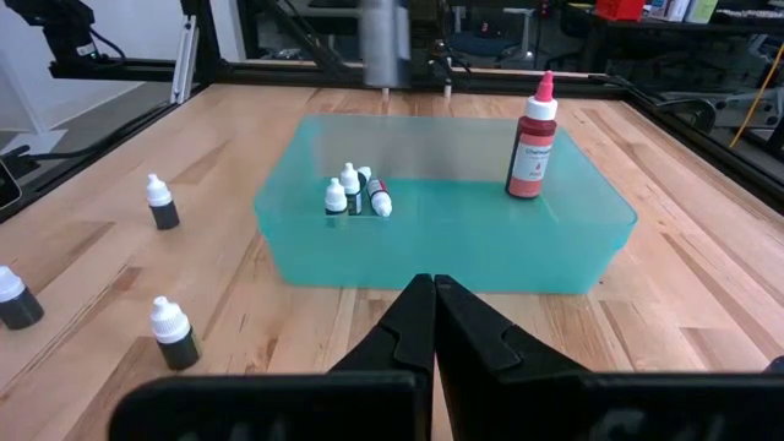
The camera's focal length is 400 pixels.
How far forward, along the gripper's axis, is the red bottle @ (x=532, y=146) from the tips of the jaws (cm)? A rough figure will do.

27 cm forward.

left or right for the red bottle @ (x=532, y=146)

Confirmed: right.

